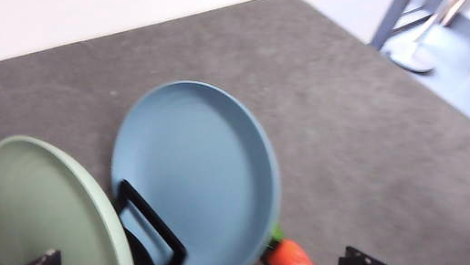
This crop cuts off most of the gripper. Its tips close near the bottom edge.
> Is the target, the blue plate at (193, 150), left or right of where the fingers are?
left
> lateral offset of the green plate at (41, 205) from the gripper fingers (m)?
left: 0.127 metres
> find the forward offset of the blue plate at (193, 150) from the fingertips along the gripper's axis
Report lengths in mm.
around 298 millimetres
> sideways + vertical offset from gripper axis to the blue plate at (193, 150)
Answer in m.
left: 0.010 metres, down: 0.051 metres
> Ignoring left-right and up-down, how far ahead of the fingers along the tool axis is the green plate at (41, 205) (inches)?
around 7.3 inches
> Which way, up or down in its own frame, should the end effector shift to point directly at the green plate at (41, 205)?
down
